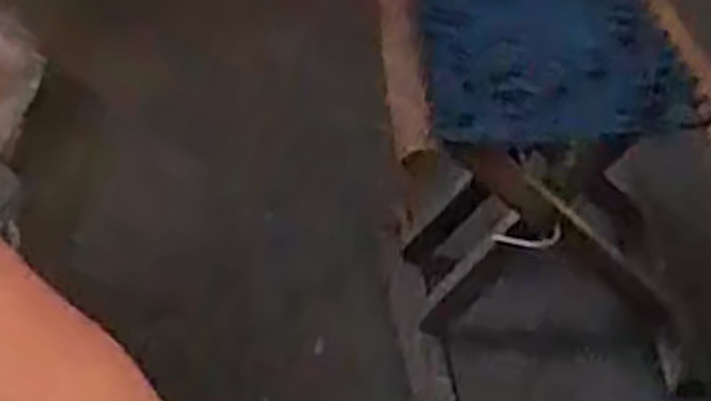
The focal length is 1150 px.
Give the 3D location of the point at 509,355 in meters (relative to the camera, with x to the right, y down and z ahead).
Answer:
(0.146, 0.147, 1.084)

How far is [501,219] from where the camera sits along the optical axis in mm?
1007

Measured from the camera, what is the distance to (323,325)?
1.050 meters

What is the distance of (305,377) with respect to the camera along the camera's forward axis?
1.071 m

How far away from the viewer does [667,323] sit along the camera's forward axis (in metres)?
1.006

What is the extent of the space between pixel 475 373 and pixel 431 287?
92 millimetres

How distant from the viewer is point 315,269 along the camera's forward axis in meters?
1.045

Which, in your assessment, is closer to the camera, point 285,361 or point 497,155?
point 497,155

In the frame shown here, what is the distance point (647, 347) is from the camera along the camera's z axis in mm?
1024

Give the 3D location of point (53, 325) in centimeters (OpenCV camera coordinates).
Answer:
(-8.8, 3.6, 34.0)

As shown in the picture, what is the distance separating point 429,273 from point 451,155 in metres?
0.165

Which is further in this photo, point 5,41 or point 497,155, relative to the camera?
point 5,41

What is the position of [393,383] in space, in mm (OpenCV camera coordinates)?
(34, 165, 1038)

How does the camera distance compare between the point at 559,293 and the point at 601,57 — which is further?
the point at 559,293

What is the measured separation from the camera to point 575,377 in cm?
105.6

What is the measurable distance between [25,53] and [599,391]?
710 mm

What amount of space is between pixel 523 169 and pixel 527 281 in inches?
5.55

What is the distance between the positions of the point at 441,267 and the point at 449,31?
0.773 feet

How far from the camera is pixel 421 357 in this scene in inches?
40.62

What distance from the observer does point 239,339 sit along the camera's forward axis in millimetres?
1089

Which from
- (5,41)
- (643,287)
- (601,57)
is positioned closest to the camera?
(601,57)

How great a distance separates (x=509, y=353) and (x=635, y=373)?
0.396 feet

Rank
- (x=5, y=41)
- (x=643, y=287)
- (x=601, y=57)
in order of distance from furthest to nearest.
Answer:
(x=5, y=41) > (x=643, y=287) > (x=601, y=57)
